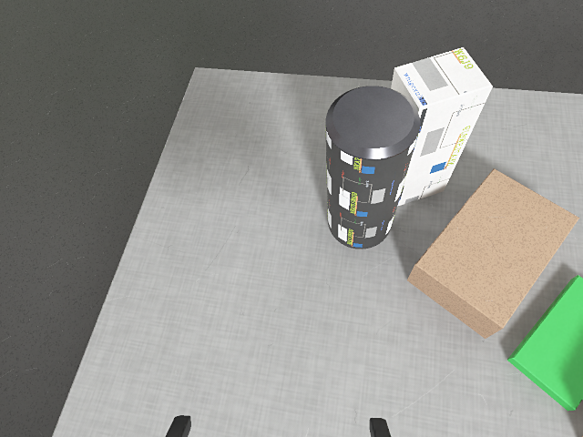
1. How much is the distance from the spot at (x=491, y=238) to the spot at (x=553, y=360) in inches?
Roughly 3.6 inches
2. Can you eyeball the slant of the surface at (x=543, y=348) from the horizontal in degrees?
Roughly 0°
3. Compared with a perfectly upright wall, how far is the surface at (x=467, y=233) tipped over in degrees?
Roughly 90°
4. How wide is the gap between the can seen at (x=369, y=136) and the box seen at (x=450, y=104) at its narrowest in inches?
Roughly 0.2 inches
